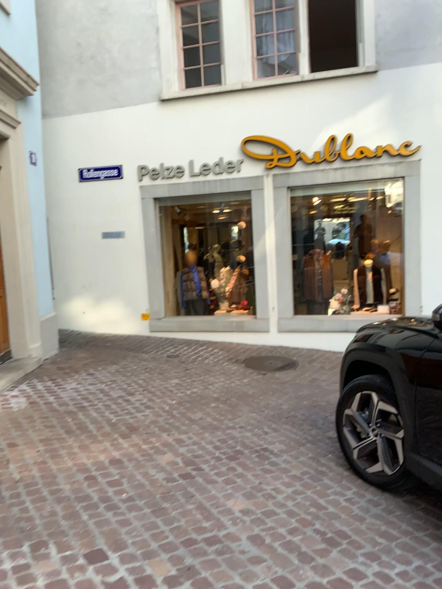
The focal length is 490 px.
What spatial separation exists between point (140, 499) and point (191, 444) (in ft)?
2.91

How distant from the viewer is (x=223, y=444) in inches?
144

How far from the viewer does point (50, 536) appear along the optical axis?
7.75ft

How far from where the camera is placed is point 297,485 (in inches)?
121

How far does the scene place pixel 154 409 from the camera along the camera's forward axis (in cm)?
433

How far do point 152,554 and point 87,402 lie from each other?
232 centimetres

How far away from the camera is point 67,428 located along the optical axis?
12.4ft

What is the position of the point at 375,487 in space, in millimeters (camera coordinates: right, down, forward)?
(957, 1218, 3078)

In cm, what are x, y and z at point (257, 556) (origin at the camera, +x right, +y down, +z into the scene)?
(17, 123, 231)

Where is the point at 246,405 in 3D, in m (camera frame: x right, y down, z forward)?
(0.23, 1.05, 4.63)

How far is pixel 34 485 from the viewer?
9.34 feet

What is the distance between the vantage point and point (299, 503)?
2.83 meters

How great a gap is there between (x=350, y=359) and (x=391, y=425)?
0.50 metres

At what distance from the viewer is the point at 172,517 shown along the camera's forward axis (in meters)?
2.58

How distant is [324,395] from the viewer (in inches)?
197
